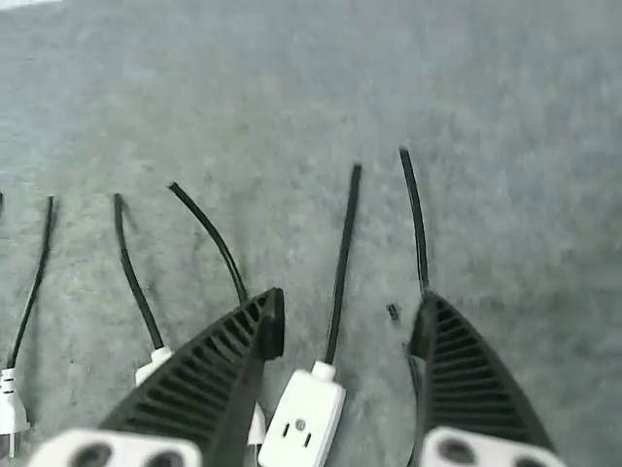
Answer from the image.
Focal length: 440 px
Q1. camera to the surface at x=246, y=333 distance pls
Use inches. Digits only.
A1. 4.4

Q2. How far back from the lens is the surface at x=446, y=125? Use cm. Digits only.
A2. 29.7

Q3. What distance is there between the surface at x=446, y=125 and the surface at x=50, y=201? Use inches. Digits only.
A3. 12.4

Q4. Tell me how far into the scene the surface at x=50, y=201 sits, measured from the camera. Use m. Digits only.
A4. 0.359

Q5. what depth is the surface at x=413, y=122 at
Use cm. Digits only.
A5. 30.4

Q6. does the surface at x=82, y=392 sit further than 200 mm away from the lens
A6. yes

